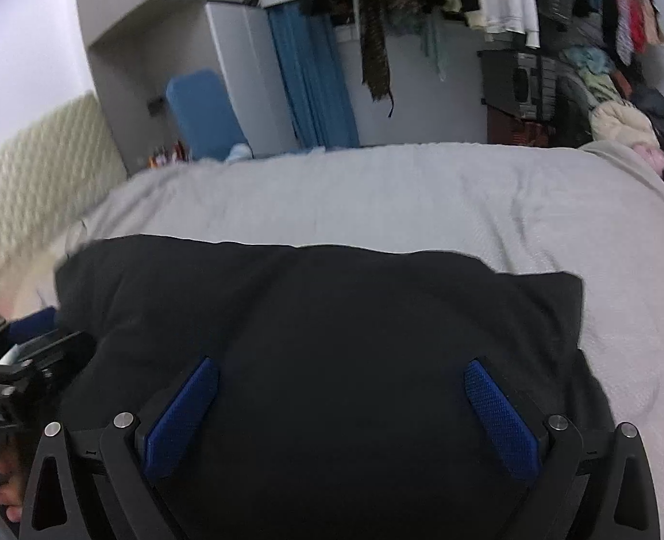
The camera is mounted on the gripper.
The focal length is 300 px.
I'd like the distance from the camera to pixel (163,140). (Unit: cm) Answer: Roughly 129.7 cm.
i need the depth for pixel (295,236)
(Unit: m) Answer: 0.498 m from the camera.
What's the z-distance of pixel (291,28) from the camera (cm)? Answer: Depth: 147.4 cm.
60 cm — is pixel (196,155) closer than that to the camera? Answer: no
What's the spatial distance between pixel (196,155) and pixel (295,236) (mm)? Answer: It's about 768 mm.
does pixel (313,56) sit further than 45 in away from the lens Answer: yes
